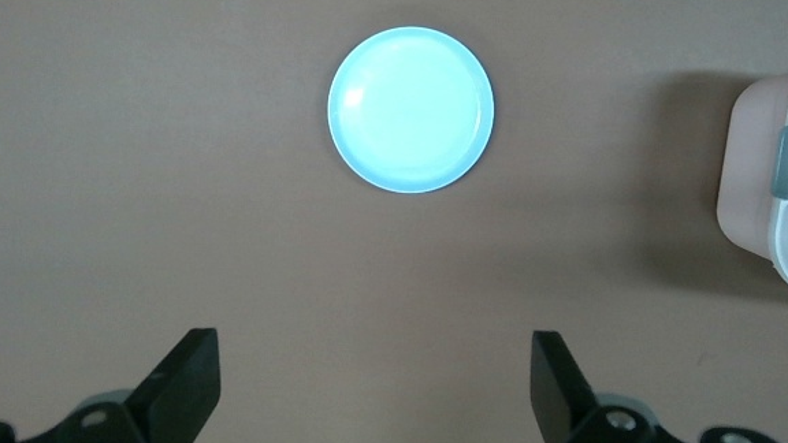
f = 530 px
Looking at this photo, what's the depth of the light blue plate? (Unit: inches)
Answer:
~23.9 inches
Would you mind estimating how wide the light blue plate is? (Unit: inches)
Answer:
~7.3 inches
